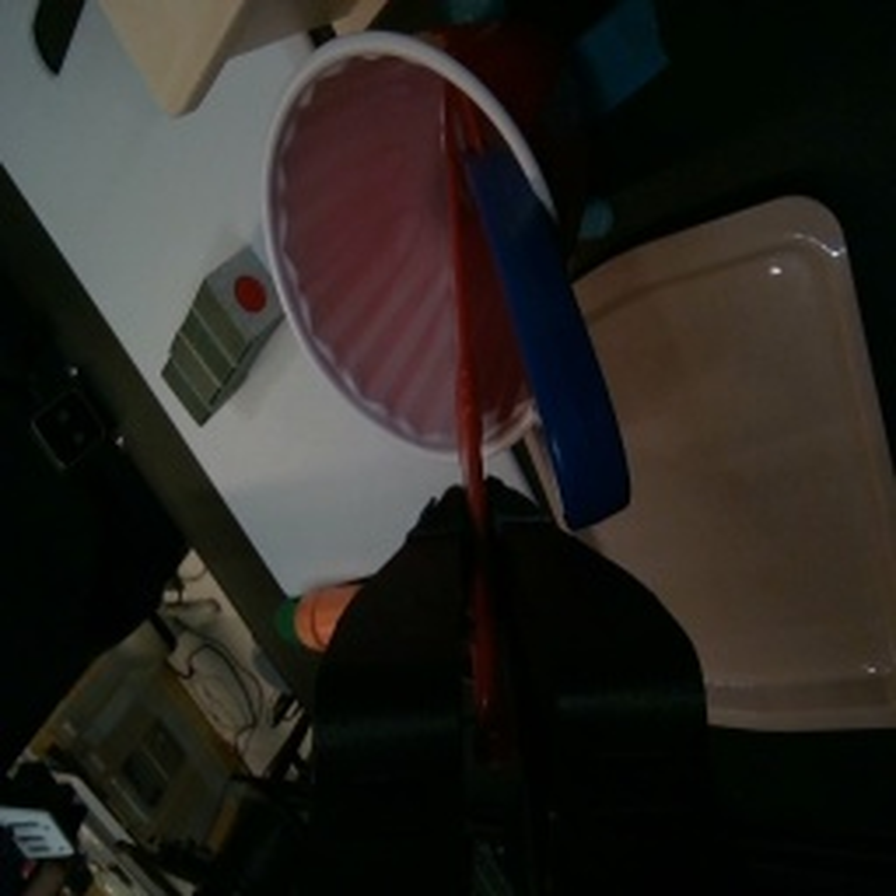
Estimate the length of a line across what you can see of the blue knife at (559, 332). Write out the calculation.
Actual size ≈ 1.3 cm
Edge pixels: (518, 344), (582, 326)
Size in pixels = √((582 - 518)² + (344 - 326)²) = 66 px
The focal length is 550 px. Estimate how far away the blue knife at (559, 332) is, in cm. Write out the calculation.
Distance from the camera = focal length × actual size / size in pixels = 550 × 1.3 / 66 = 10.8 cm
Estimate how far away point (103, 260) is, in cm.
40.5
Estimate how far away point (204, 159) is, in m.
0.320
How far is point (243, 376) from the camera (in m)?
0.374
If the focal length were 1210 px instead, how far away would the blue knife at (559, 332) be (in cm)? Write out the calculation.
Distance from the camera = focal length × actual size / size in pixels = 1210 × 1.3 / 66 = 23.8 cm
